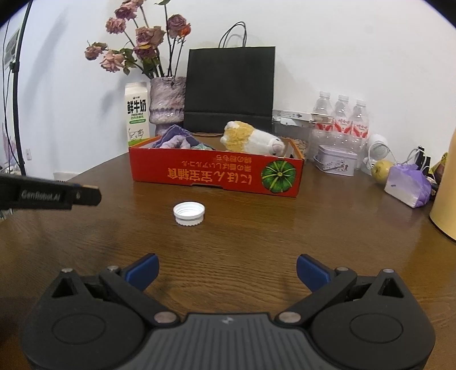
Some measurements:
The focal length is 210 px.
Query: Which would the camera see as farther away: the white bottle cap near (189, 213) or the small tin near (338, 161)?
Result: small tin
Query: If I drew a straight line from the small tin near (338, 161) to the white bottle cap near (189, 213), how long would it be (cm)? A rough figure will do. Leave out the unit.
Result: 43
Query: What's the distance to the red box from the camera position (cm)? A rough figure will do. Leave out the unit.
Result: 35
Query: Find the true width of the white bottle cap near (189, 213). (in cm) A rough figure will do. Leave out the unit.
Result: 4
